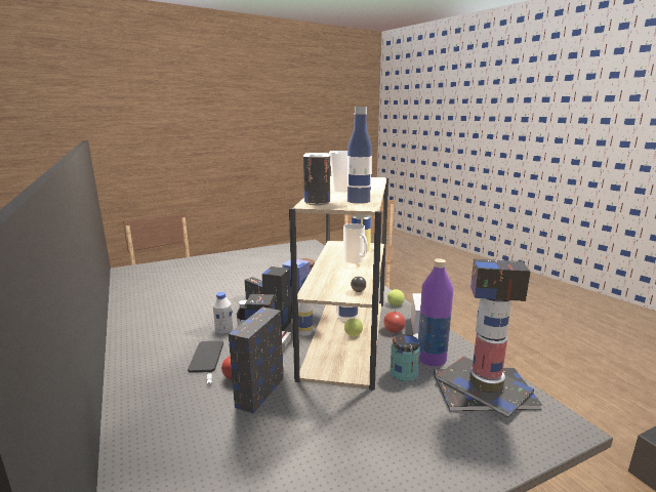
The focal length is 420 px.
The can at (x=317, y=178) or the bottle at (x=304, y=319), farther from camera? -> bottle
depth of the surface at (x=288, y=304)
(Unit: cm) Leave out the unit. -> 142.8
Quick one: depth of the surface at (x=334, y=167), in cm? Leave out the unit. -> 117.1
